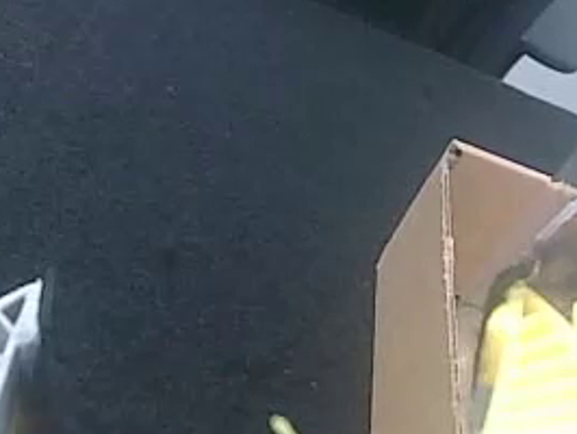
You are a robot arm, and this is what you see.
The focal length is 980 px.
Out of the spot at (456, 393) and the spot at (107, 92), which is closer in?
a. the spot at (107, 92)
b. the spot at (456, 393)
b
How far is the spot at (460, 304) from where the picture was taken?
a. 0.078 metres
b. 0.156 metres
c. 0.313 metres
c
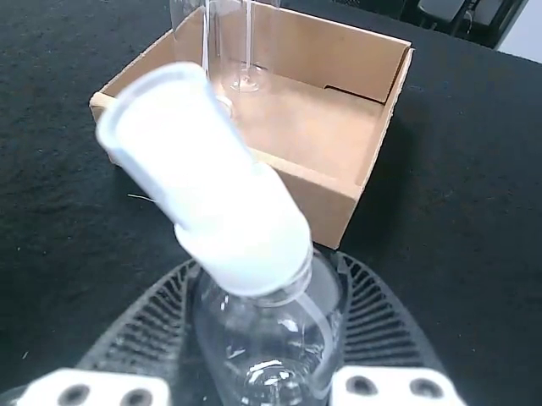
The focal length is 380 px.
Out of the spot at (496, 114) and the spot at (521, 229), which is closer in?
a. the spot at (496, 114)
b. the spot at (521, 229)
b
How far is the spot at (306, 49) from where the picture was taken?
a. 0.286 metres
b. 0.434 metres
a
